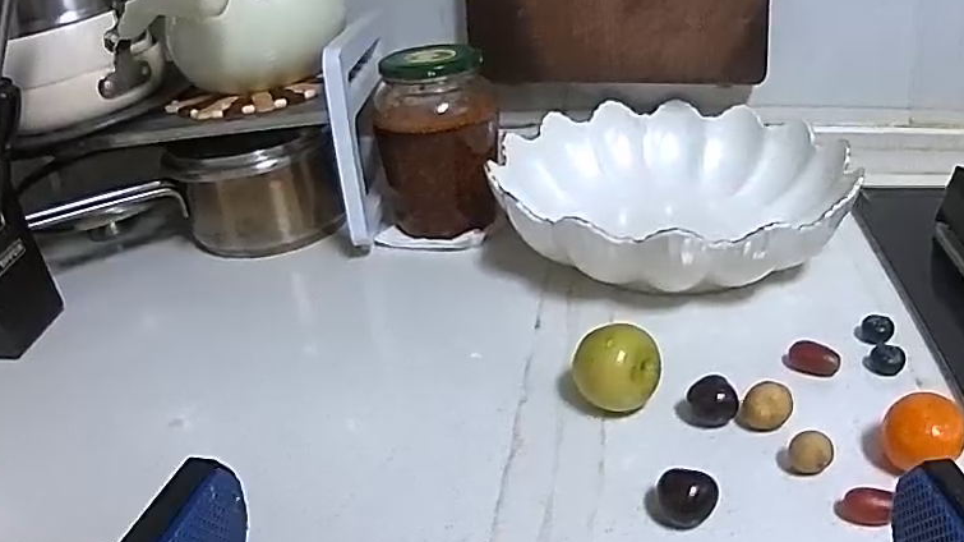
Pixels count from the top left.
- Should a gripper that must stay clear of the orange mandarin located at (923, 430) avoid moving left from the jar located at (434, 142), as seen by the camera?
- no
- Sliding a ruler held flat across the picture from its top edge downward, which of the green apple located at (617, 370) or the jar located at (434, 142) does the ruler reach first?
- the jar
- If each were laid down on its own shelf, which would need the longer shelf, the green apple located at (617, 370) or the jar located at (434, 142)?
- the jar
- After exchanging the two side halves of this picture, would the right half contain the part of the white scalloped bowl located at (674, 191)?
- no
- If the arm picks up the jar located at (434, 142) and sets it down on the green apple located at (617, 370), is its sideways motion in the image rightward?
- yes
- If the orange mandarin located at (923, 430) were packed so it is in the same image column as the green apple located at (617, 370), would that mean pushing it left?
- yes
